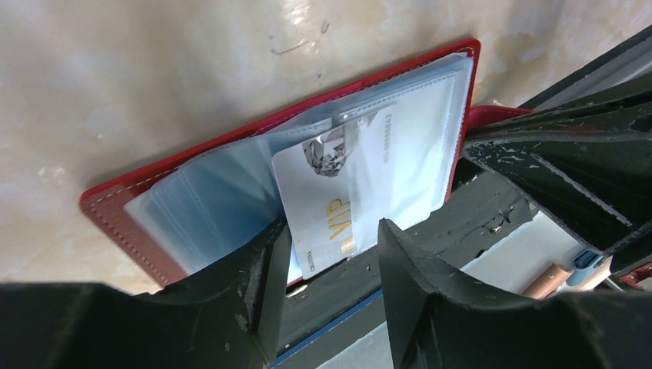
Along the approach vector, what's the offset from the TCP to the white card at (338, 192)? 0.9 centimetres.
Depth of the holder at (115, 211) from the viewer? 10.9 centimetres.
which way to nudge the arm for the holder at (115, 211), left or right Left.
Where is the white card at (338, 192) left-right relative to the gripper fingers, and how far? 0.3 centimetres to the right.
